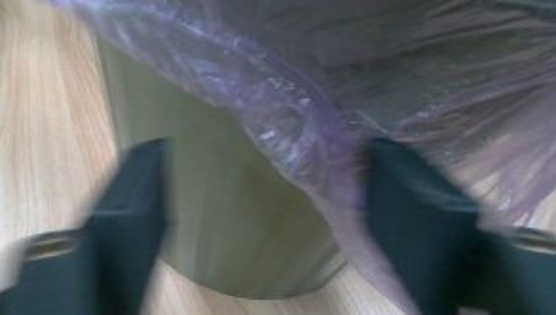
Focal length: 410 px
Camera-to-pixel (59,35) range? 32.1 cm
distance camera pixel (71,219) 22.2 cm
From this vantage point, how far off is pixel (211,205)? 16.7 cm
